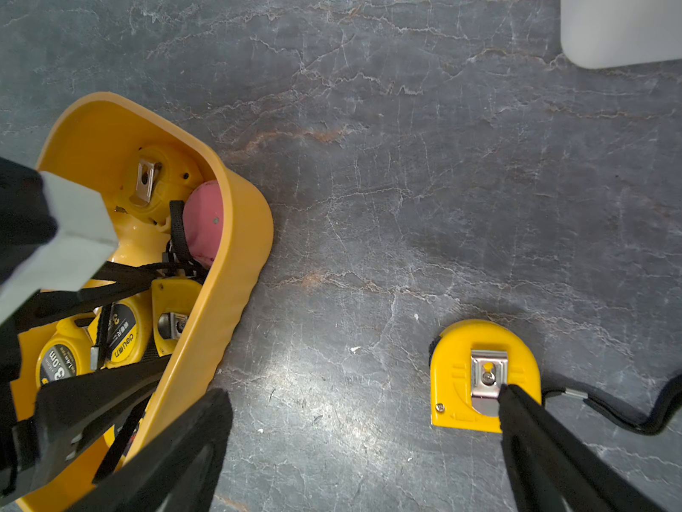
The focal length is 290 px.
If I'm looking through this camera, how far away is the spot at pixel (x=662, y=430) in inches?
Answer: Relative to the camera, the spot at pixel (x=662, y=430) sits at a depth of 5.6 inches.
If I'm looking through this camera, how far away is the spot at pixel (x=388, y=181) in inches?
Answer: Relative to the camera, the spot at pixel (x=388, y=181) sits at a depth of 7.8 inches.
If I'm looking through this camera, how far away is the spot at pixel (x=157, y=271) in inches?
Answer: Relative to the camera, the spot at pixel (x=157, y=271) sits at a depth of 9.2 inches.
If I'm looking through this camera, how far away is the spot at pixel (x=261, y=141) in inches?
Answer: Relative to the camera, the spot at pixel (x=261, y=141) sits at a depth of 9.2 inches.
If I'm looking through this camera, how far away is the spot at pixel (x=519, y=150) in inches?
Answer: Relative to the camera, the spot at pixel (x=519, y=150) sits at a depth of 6.8 inches.
If I'm looking through this camera, how far away is the spot at pixel (x=241, y=112) in inches?
Answer: Relative to the camera, the spot at pixel (x=241, y=112) sits at a depth of 9.5 inches.
Along the viewing direction, how far away is the spot at pixel (x=203, y=330) in inches?
Answer: The distance from the camera to the spot at pixel (x=203, y=330) is 7.2 inches.
